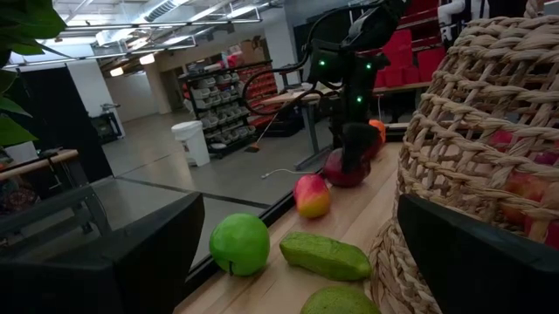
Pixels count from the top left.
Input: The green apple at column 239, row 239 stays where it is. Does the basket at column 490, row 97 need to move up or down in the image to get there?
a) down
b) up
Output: a
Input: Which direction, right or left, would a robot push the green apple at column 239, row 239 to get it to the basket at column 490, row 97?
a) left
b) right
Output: b
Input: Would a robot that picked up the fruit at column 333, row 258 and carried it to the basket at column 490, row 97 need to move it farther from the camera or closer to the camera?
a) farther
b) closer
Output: b
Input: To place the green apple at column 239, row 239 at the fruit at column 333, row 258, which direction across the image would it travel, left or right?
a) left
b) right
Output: b
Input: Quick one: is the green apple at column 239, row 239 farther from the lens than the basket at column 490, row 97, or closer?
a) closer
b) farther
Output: b
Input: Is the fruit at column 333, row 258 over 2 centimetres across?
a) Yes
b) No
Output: a
